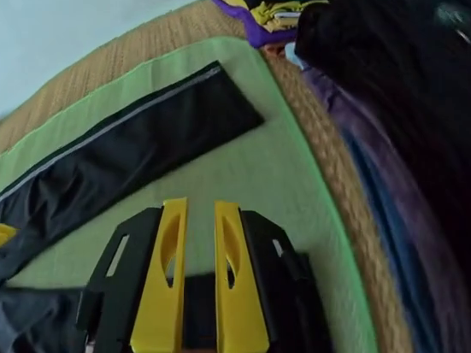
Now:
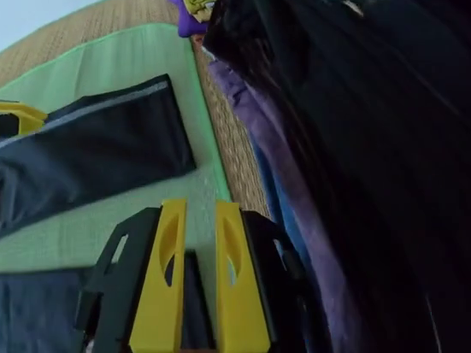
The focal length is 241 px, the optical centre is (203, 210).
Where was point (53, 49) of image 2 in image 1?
[116, 67]
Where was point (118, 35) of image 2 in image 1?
[184, 50]
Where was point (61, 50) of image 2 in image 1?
[126, 67]
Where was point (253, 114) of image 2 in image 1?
[350, 116]
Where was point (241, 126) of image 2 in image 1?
[329, 129]
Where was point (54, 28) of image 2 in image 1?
[111, 48]
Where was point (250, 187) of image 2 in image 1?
[348, 187]
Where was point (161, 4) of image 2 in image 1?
[218, 18]
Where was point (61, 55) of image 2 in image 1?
[128, 73]
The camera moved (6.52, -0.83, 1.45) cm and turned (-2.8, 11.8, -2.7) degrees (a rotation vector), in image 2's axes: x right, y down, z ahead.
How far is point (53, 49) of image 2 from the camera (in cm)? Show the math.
In image 1: (116, 67)
Lens distortion: too large to triangulate
Depth by eye ≈ 47.9 cm
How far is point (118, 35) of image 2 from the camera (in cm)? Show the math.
In image 1: (184, 50)
Lens distortion: too large to triangulate
Depth by eye ≈ 43.7 cm
